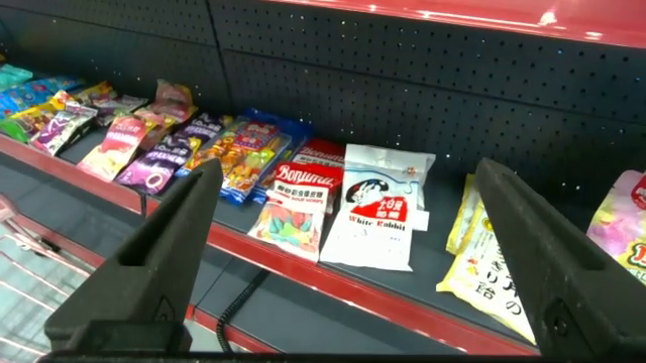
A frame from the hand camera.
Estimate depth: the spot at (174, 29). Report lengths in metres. 0.715 metres.
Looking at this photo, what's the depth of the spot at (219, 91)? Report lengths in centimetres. 78.5 centimetres.
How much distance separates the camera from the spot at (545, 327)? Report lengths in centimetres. 8.4 centimetres.
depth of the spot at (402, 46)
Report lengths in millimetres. 538 millimetres.
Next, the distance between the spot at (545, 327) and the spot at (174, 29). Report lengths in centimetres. 82.4 centimetres.
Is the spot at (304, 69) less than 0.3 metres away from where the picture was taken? No.
